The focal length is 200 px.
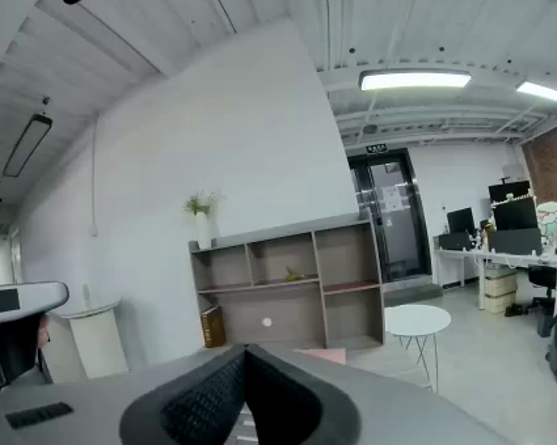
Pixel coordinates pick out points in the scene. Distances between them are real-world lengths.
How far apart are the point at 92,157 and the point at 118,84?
0.727 m

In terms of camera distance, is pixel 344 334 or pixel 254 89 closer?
pixel 344 334

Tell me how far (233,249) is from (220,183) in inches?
14.80

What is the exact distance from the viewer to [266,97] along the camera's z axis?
1.093 m

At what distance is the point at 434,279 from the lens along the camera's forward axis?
120.31 inches

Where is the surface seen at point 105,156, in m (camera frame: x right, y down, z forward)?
(-1.444, -0.624, 1.309)

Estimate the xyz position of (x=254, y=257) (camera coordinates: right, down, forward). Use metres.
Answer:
(-0.118, 0.176, 0.991)

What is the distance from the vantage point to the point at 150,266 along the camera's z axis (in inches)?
43.67

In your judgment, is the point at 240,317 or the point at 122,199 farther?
the point at 122,199

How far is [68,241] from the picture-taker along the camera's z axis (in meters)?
1.324

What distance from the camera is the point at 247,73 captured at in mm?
1139

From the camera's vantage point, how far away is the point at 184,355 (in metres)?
1.000

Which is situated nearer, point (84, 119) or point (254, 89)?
point (254, 89)

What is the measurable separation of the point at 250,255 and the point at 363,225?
54.4cm

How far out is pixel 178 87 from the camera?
123.4cm

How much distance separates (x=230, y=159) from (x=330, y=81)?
4.769 feet

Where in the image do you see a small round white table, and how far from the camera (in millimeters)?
(417, 320), 981 millimeters

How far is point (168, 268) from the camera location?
1.081 m
